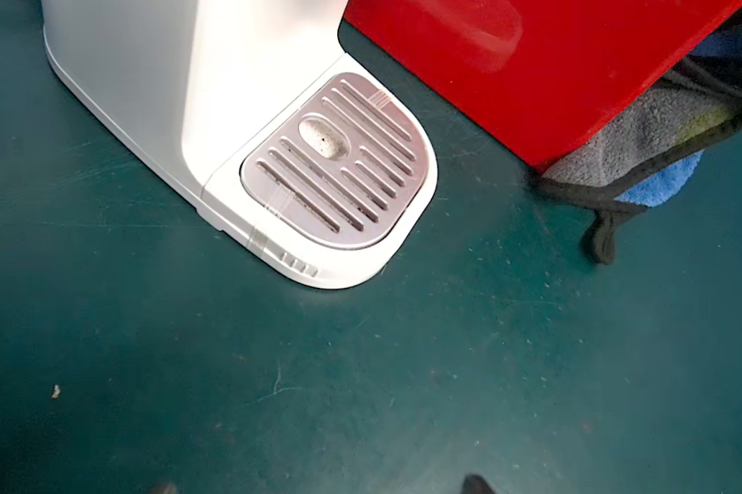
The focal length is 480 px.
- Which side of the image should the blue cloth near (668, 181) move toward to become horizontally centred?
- Left
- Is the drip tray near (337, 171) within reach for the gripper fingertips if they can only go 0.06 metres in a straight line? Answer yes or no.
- No
